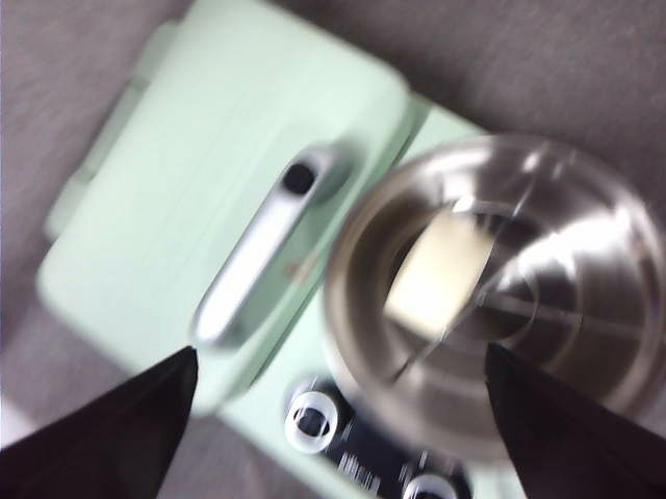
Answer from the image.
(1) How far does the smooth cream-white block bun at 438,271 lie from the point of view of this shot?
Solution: ~23.1 centimeters
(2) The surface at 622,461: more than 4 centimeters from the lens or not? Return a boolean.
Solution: True
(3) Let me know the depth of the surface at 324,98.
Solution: ~27.4 centimeters
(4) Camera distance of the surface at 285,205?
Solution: ~24.3 centimeters
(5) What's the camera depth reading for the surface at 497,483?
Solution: ~28.7 centimeters
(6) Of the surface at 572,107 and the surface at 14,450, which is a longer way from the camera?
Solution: The surface at 572,107
